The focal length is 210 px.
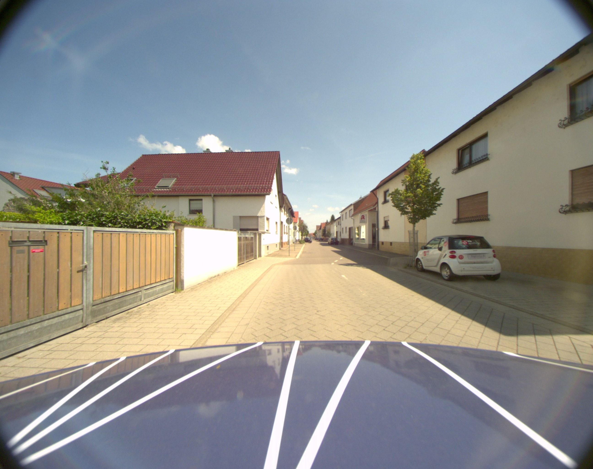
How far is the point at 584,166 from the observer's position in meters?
6.20

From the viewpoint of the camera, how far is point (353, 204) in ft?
121

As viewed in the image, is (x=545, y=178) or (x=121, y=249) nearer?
(x=121, y=249)

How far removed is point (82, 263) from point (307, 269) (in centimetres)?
791

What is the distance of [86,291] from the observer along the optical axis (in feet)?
11.3

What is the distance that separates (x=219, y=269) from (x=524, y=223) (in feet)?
38.8

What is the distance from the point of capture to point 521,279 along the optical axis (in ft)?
23.8

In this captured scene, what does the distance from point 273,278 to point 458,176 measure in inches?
448

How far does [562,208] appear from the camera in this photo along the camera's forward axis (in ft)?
22.2

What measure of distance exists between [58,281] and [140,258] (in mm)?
1492

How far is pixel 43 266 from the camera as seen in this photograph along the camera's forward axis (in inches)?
115

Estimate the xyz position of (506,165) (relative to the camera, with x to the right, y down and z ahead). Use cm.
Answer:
(866, -294, 862)

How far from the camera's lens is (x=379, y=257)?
56.2 ft

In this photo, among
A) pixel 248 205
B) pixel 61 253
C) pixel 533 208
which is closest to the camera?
pixel 61 253

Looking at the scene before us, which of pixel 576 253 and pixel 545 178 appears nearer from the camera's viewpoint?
pixel 576 253

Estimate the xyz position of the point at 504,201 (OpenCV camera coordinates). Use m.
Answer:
(8.65, -1.49, 8.72)

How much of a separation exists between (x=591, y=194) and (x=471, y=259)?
3.74 meters

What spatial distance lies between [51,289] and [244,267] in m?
8.46

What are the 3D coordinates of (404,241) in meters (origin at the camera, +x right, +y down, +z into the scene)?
(9.07, 0.40, 17.68)

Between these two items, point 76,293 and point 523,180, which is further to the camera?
point 523,180

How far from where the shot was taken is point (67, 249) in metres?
3.21

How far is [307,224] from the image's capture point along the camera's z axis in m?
55.9

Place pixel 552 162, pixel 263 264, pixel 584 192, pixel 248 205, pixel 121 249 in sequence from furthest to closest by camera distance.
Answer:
pixel 248 205
pixel 263 264
pixel 552 162
pixel 584 192
pixel 121 249
